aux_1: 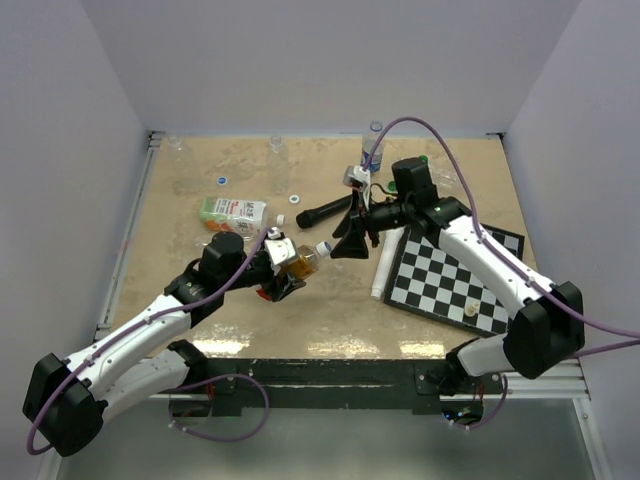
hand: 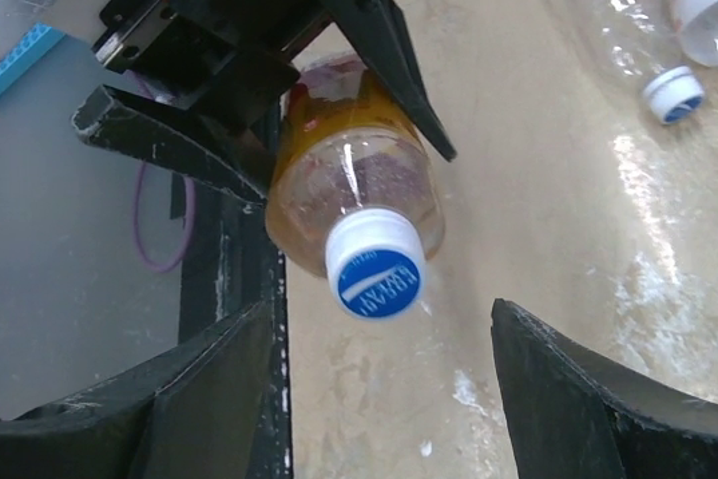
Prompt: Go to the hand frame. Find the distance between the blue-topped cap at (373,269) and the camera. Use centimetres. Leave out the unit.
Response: 15.0

